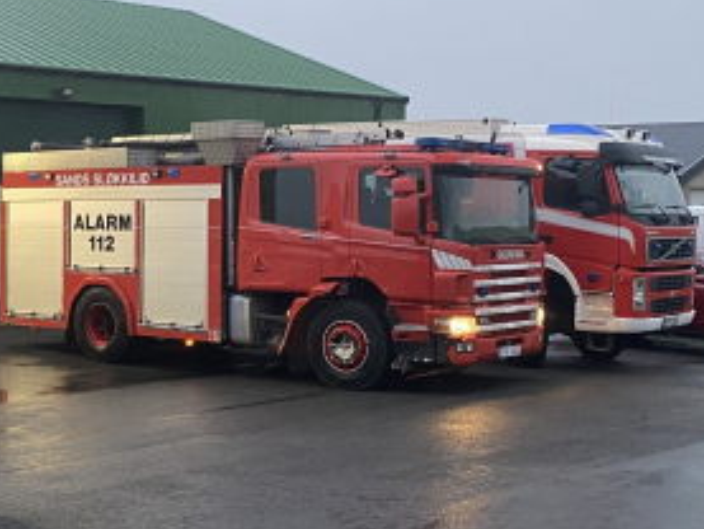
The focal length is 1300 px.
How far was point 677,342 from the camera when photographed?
839 inches

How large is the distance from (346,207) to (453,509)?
20.2ft

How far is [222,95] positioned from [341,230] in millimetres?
14401

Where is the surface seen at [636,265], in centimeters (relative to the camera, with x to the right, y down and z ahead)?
(349, 1, 1659)

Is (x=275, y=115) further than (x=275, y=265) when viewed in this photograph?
Yes

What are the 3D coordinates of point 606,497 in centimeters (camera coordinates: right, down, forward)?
(175, 162, 932)

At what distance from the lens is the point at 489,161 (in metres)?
14.6

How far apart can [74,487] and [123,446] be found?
1647 millimetres

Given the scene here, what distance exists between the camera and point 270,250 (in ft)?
49.3

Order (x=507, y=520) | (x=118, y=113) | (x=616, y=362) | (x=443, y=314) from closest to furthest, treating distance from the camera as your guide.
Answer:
(x=507, y=520) → (x=443, y=314) → (x=616, y=362) → (x=118, y=113)

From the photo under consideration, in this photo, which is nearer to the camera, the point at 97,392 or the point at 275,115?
the point at 97,392

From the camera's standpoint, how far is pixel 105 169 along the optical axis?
53.9ft

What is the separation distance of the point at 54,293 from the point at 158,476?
7.94 metres

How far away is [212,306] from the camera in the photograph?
50.8 ft

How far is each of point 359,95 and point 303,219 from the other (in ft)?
55.8

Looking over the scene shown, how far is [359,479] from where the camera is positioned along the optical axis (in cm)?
976

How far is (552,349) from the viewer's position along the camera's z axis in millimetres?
20164

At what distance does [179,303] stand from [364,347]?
8.48 ft

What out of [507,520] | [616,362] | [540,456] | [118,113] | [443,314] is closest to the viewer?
[507,520]

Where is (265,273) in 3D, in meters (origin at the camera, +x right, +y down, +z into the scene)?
(-1.00, 0.10, 15.08)

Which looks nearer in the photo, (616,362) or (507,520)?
(507,520)

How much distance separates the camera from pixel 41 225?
17.1 metres

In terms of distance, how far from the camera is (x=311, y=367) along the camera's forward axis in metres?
16.0
